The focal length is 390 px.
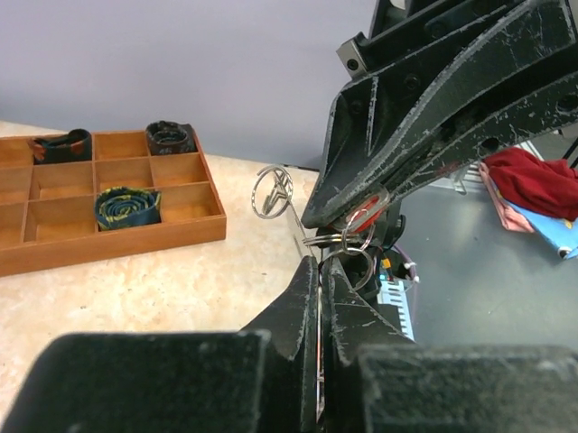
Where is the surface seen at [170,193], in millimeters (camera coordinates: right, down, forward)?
(-186, -36, 632)

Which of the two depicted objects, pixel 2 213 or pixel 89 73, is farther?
pixel 89 73

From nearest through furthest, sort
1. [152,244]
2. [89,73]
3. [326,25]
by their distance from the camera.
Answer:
[152,244] < [326,25] < [89,73]

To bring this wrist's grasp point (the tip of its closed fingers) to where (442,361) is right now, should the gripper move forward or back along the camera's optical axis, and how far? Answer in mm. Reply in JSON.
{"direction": "back", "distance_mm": 117}

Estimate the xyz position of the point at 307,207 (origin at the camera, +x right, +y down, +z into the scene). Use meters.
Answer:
(0.008, -0.004, 0.161)

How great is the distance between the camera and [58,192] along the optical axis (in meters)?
0.645

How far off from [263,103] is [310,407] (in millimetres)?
769

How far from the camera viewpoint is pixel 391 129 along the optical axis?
0.167m

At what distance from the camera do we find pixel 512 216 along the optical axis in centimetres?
72.2

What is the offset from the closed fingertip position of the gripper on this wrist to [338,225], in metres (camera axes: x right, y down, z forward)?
(0.007, -0.016, 0.003)

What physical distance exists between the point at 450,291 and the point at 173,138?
1.745 ft

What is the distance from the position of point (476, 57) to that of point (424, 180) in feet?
0.164

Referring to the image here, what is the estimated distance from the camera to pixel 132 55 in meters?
0.743

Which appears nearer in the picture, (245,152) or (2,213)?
(2,213)

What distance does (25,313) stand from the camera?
1.619 feet

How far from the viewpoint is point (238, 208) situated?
683mm

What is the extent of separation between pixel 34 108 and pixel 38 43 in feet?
0.472

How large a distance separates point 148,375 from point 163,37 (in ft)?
2.594

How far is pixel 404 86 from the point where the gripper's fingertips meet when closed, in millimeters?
91

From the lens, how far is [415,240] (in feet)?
2.220

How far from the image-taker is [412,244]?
0.664m

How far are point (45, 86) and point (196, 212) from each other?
16.99 inches

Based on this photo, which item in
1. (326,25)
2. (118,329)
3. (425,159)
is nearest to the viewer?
(425,159)

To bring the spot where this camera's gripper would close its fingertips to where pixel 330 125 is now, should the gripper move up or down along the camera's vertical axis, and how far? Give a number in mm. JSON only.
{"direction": "up", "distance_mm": 63}

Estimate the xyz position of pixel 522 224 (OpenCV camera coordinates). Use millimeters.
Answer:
(451, 15, 715)

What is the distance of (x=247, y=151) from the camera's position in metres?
0.858

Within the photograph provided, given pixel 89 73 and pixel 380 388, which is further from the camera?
pixel 89 73
